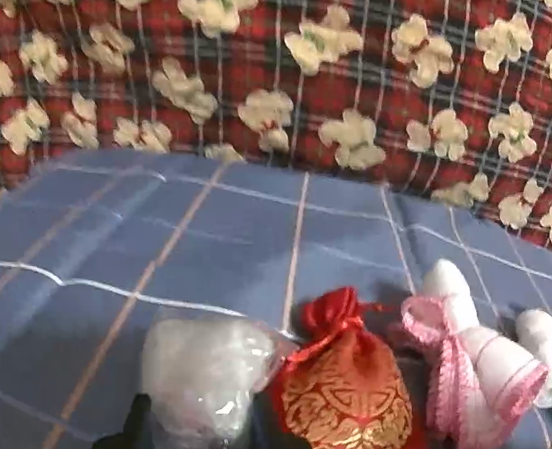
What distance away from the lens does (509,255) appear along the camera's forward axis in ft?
1.256

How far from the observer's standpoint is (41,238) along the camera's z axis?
245 millimetres

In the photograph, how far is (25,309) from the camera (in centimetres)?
18.1

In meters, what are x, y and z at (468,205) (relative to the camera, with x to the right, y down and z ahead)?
(0.246, -0.035, 0.447)

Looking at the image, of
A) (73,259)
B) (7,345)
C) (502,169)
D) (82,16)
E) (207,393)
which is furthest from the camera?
(502,169)

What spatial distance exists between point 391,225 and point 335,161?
4.36 inches

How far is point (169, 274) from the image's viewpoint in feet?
0.766

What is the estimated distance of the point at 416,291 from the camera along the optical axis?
0.875 ft

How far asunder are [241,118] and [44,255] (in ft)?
0.867

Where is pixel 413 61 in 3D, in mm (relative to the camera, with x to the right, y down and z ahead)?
(148, -175, 361)

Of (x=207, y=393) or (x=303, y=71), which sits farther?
(x=303, y=71)

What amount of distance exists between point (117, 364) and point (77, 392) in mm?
25

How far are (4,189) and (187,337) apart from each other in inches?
20.43

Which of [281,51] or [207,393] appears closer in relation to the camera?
[207,393]

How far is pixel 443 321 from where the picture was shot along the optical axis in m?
0.188

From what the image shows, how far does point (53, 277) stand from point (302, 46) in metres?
0.312

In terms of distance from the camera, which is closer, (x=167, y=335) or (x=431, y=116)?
(x=167, y=335)

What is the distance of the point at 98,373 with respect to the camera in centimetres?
15.6

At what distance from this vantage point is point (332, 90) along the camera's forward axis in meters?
0.386

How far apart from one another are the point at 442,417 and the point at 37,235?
0.291m

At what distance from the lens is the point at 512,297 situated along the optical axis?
305mm

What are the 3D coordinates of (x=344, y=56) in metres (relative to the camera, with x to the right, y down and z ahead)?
(0.075, -0.175, 0.367)

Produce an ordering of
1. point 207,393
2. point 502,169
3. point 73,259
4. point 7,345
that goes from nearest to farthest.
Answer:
1. point 207,393
2. point 7,345
3. point 73,259
4. point 502,169
